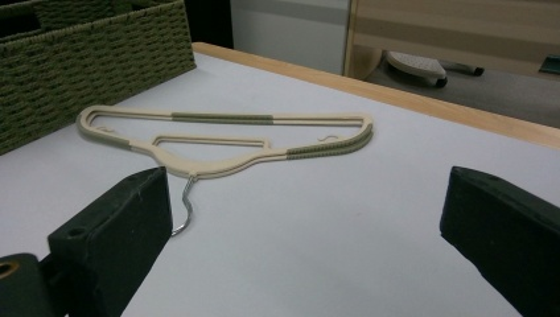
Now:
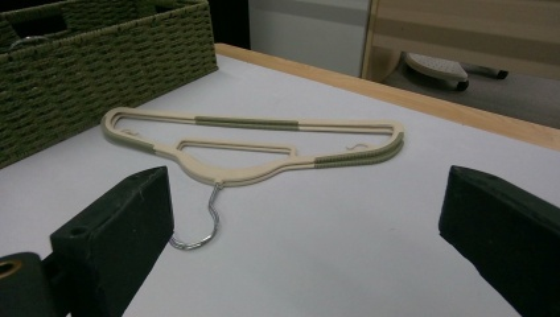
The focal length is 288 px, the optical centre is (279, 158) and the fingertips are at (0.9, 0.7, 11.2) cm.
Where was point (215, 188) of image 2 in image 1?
[189, 180]
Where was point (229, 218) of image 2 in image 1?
[203, 210]
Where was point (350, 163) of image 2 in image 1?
[321, 153]
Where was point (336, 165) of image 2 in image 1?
[307, 156]
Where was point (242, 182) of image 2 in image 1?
[216, 175]
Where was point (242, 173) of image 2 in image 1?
[216, 166]
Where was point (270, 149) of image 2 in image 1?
[244, 143]
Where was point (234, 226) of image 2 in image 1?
[209, 217]
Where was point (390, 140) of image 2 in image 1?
[360, 131]
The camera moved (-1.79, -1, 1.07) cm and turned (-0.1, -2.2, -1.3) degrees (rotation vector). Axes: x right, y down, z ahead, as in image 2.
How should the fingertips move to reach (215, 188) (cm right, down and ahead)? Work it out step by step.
Same point in image 1: (189, 180)
Lens distortion: small, but the parallax is too slight for a reliable depth
Estimated depth ≈ 30.7 cm
Right of the camera = (x − centre x) × depth / focal length = (215 − 279) × 30.7 / 288 = -6.8 cm
Down from the camera = (y − centre y) × depth / focal length = (188 − 158) × 30.7 / 288 = 3.2 cm
Offset = (right, down, depth) − fingertips = (-6.8, 3.2, 30.7) − (0.9, 0.7, 11.2) = (-7.7, 2.5, 19.5) cm
If I closed now, would that point be between the fingertips? no
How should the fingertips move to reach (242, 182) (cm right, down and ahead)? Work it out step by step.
Same point in image 1: (216, 175)
Lens distortion: small
Corrected for the turn = (216, 175) rotated by (0.1, 2.2, 1.3) degrees = (227, 173)
Shift in x = 227 − 242 = -15 px
Pixels from centre = 227 − 279 = -52 px
Depth = (focal length × move right − pixels from centre × move ahead) / shift = (288 × (-1.79) − (-52) × 1.07) / (-15) = (-515.52 − (-55.64)) / (-15) = -459.88 / (-15) = 30.7 cm
Right of the camera = (x − centre x) × depth / focal length = (242 − 279) × 30.7 / 288 = -3.9 cm
Down from the camera = (y − centre y) × depth / focal length = (182 − 158) × 30.7 / 288 = 2.6 cm
Offset = (right, down, depth) − fingertips = (-3.9, 2.6, 30.7) − (0.9, 0.7, 11.2) = (-4.8, 1.9, 19.5) cm
If I closed now, would that point be between the fingertips? no
